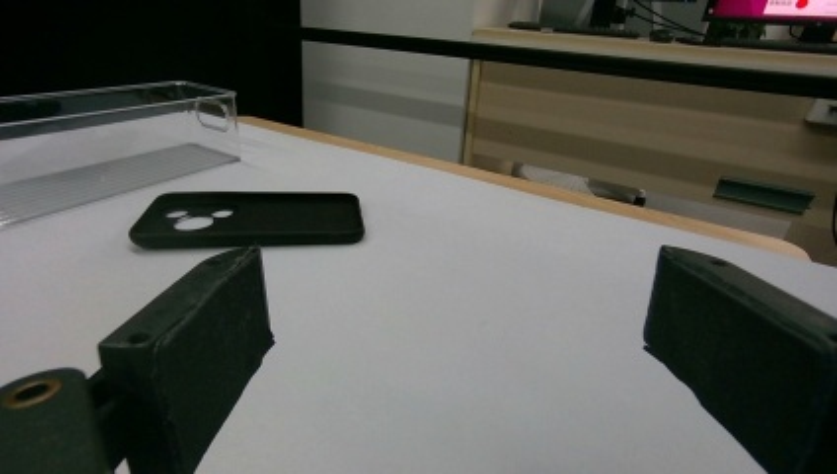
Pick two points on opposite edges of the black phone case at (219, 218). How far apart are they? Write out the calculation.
Physical size ~ 17.0 cm
Edge pixels: (136, 221), (359, 215)
Apparent size = sqrt((359 - 136)**2 + (221 - 215)**2) = 223 px
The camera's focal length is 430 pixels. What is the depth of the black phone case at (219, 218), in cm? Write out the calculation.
Distance = focal length * physical size / apparent size = 430 * 17.0 / 223 = 32.8 cm
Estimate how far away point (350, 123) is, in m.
1.798
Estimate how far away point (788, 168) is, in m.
1.134
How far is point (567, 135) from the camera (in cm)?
139.8
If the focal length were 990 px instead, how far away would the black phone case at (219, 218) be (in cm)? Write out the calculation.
Distance = focal length * physical size / apparent size = 990 * 17.0 / 223 = 75.5 cm
